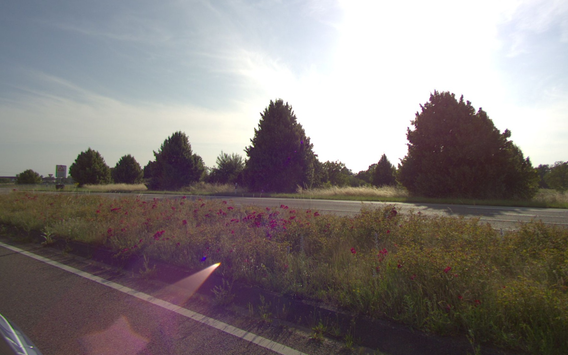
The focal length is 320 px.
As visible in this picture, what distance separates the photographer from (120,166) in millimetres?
75003

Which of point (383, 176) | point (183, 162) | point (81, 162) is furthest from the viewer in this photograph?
point (81, 162)

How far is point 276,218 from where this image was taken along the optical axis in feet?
27.5

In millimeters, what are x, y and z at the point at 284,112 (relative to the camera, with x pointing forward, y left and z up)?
(32770, -48, 6354)

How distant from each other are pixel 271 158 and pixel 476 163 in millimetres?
16990

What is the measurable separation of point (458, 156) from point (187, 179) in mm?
29885

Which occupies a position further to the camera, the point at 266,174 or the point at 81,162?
the point at 81,162

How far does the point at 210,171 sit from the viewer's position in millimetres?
62231

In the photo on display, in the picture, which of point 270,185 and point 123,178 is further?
point 123,178

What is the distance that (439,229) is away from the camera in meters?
5.55

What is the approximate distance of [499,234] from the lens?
486 centimetres

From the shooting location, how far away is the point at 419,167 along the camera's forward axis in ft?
81.3

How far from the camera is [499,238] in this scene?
4.95 m

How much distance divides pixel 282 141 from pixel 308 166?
3.71m

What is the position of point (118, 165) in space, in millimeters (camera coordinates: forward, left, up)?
(76159, 39877, 2769)

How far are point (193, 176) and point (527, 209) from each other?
3570 cm

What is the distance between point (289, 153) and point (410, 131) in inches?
421

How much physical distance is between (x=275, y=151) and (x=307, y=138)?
357 centimetres

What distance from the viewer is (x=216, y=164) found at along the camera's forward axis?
2391 inches

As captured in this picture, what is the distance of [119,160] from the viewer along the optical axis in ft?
250

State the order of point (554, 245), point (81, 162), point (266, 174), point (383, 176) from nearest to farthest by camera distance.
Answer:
1. point (554, 245)
2. point (266, 174)
3. point (383, 176)
4. point (81, 162)

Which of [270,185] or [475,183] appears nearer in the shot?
[475,183]

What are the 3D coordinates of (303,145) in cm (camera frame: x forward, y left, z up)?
(3114, -185, 304)
